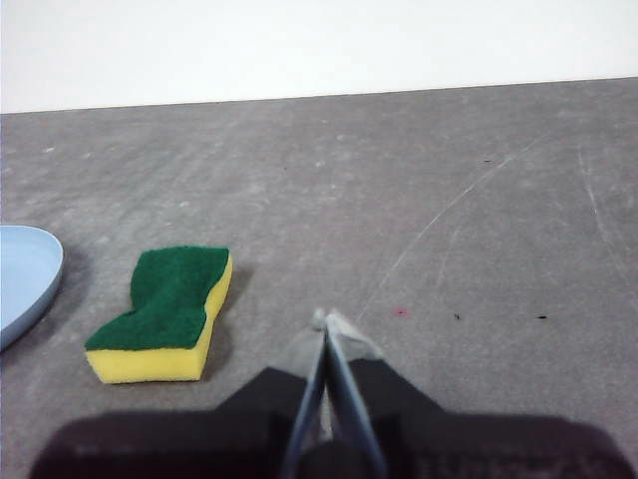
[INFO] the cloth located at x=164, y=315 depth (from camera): 27.4 centimeters.
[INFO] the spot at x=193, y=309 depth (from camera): 28.7 centimeters.
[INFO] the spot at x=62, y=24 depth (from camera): 75.6 centimeters.
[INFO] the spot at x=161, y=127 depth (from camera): 69.6 centimeters.
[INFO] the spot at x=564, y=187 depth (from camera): 42.9 centimeters.
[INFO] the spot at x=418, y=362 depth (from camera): 27.1 centimeters.
